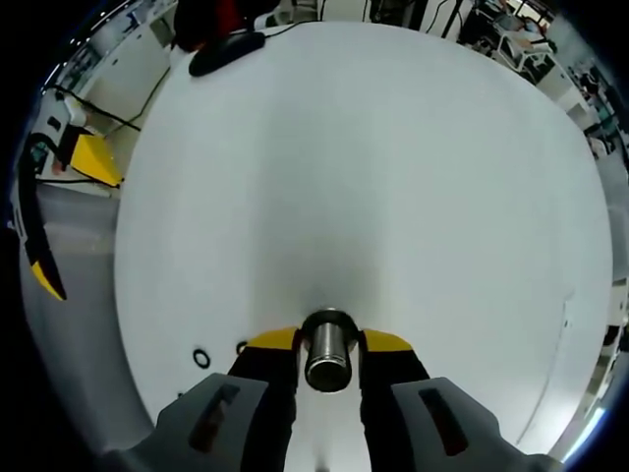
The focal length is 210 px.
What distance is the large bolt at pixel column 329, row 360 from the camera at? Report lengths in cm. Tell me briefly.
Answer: The large bolt at pixel column 329, row 360 lies at roughly 7.2 cm from the camera.
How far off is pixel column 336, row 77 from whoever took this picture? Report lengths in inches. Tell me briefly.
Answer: The distance from the camera to pixel column 336, row 77 is 6.5 in.
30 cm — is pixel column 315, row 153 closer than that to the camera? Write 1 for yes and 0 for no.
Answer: 1
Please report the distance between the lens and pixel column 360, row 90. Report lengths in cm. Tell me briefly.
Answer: The z-distance from the camera to pixel column 360, row 90 is 16.1 cm.
